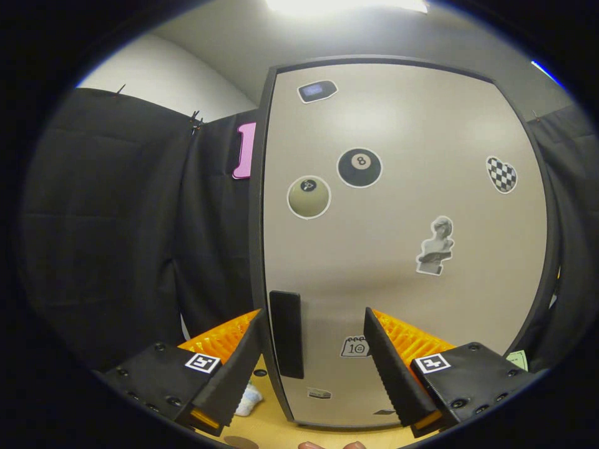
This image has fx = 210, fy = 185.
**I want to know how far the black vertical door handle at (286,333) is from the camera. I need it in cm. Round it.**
about 18 cm

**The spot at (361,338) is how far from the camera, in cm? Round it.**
about 18 cm

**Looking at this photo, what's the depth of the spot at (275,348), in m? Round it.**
about 0.19 m

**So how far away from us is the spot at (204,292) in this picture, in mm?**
about 837 mm

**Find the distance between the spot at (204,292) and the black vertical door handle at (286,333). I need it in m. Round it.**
about 0.83 m

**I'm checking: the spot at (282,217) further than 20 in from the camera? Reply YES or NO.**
NO

